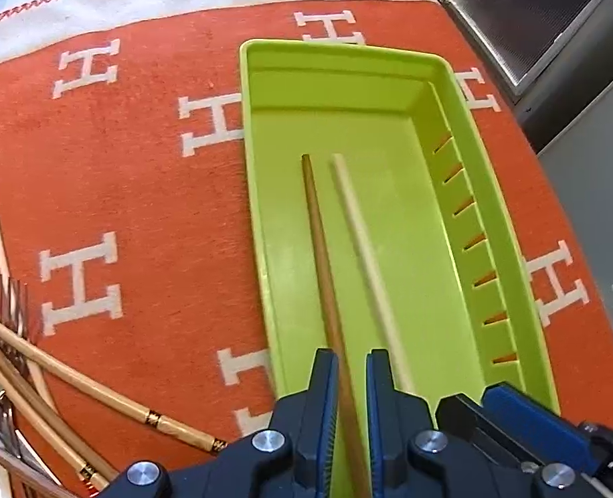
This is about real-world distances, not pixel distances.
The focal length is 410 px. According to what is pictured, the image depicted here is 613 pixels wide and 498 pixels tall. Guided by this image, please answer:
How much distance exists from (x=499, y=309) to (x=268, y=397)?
117mm

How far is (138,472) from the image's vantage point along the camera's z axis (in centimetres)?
7.1

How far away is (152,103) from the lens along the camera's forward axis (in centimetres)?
22.7

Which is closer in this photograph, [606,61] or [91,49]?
[91,49]

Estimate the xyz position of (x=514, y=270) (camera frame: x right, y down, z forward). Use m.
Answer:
(0.094, 0.010, 0.171)

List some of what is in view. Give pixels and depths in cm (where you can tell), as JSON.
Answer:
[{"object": "green tray", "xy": [259, 175]}, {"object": "brown chopstick", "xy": [329, 284], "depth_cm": 19.8}, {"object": "orange cloth", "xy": [132, 203], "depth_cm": 20.4}]

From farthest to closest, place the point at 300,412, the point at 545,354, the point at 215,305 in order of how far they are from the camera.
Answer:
the point at 215,305 > the point at 545,354 > the point at 300,412

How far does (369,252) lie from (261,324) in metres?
0.066

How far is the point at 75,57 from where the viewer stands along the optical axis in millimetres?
233

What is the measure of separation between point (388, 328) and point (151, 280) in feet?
0.387

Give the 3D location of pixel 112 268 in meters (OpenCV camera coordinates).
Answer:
(-0.097, 0.009, 0.190)

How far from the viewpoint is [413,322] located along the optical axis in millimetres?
200

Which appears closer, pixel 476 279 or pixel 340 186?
pixel 476 279

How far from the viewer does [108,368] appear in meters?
0.173

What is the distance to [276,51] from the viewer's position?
0.641 ft

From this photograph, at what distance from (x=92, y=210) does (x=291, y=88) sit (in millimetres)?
127

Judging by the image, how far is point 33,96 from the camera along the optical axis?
0.716 ft

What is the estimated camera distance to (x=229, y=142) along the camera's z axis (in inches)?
8.82
